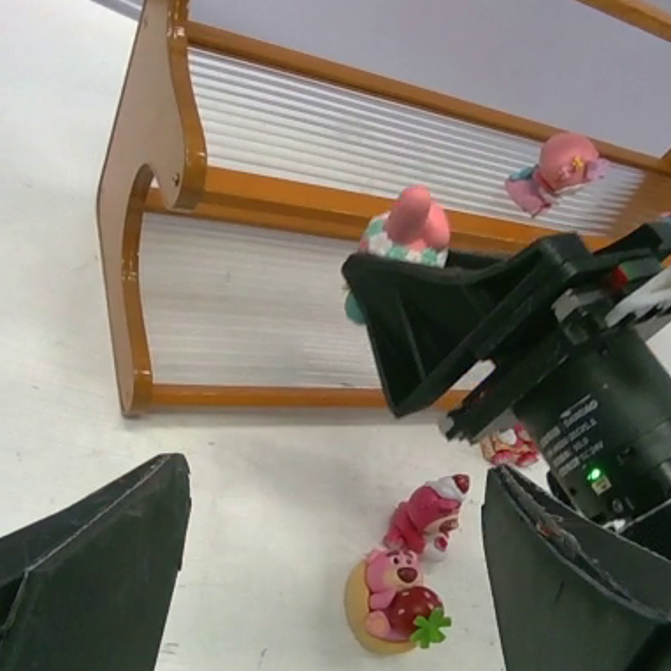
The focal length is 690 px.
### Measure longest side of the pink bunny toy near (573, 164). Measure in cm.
5.9 cm

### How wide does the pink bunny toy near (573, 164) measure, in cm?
3.0 cm

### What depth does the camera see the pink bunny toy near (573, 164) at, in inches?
17.0 in

